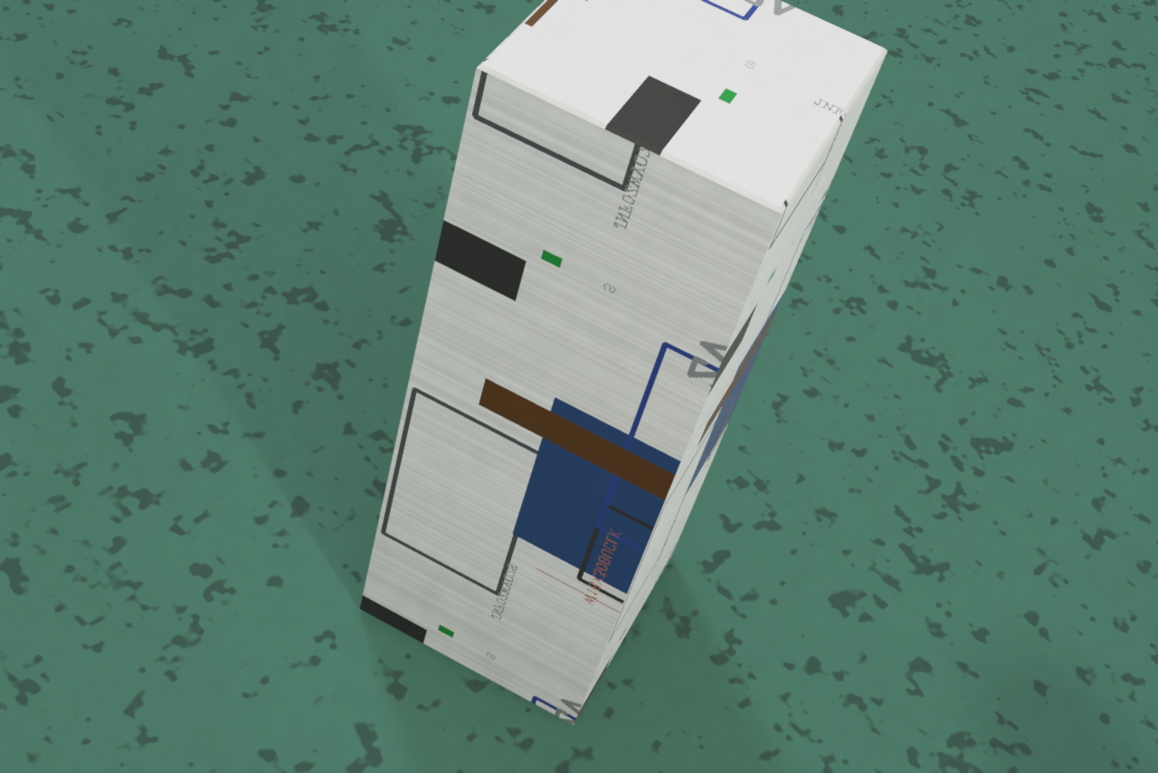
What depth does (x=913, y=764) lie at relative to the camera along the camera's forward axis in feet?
1.544

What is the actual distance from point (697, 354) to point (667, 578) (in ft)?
0.517

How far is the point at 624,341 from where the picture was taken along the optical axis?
14.16 inches

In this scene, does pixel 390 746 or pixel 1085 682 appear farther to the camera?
pixel 1085 682

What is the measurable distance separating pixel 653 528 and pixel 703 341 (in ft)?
0.198

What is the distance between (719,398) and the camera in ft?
1.287

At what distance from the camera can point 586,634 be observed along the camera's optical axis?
42.7 cm

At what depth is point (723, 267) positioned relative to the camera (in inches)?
13.22

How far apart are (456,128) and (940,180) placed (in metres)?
0.197

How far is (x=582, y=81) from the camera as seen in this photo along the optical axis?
0.336m

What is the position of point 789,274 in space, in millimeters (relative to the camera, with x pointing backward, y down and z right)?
(-412, -28, 52)

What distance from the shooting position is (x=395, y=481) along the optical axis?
423 mm

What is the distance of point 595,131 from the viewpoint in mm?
329

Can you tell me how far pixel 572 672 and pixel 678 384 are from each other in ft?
0.368

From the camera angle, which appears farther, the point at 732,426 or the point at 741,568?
the point at 732,426

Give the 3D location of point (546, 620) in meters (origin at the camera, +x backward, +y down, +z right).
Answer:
(-0.431, 0.061, -0.008)

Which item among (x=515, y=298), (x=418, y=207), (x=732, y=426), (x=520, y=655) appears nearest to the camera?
(x=515, y=298)

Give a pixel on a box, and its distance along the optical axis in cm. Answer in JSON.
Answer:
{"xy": [599, 318], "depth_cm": 35.9}
